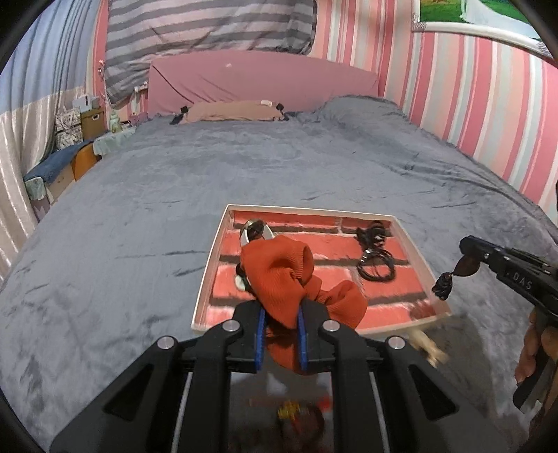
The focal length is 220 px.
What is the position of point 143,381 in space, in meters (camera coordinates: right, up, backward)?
(-0.042, -0.047, -0.044)

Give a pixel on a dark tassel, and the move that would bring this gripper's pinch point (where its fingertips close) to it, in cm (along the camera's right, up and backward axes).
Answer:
(443, 288), offset (20.3, -3.9, -7.2)

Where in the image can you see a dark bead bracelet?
(296,422)

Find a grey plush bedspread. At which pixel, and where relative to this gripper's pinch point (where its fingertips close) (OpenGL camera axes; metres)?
[140, 195], offset (-0.338, 0.114, -0.306)

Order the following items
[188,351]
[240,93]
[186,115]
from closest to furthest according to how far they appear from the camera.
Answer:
[188,351] → [186,115] → [240,93]

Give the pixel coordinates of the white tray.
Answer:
(209, 265)

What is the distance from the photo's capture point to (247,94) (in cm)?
142.8

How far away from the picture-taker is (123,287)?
0.793 ft

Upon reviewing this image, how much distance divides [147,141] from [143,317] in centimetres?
88.7

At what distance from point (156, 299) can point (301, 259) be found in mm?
232

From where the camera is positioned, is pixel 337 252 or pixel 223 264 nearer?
pixel 223 264

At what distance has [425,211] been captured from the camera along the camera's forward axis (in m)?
0.498

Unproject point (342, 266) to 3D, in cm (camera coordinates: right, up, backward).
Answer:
(9.7, -5.9, -32.4)

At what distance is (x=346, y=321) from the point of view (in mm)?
98

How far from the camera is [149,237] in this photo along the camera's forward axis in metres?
0.333

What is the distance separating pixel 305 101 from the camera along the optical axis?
1.521 metres

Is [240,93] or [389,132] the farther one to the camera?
[240,93]

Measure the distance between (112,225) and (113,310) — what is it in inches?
8.28

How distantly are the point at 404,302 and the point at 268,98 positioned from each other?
66.01 inches

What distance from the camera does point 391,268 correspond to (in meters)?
0.317

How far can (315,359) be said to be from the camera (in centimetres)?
6.1

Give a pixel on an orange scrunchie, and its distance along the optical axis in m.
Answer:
(279, 272), 0.097 m
